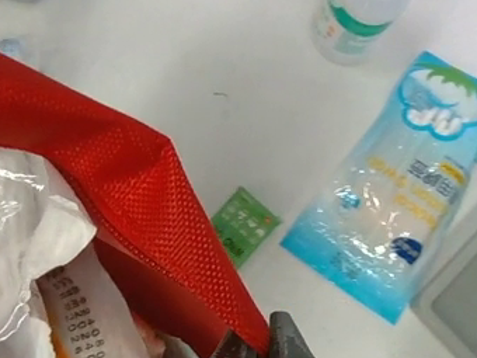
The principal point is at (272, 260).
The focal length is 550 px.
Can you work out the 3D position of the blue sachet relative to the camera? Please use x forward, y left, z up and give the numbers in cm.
(35.9, -8.8, 4.6)
